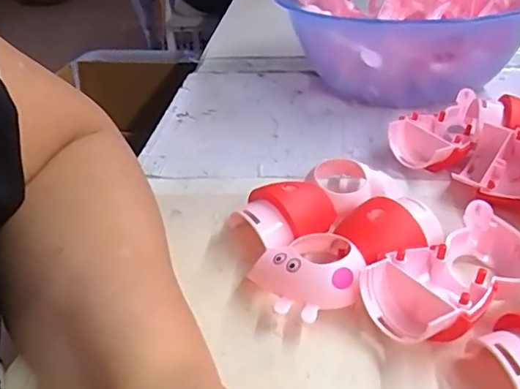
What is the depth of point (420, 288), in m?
0.234
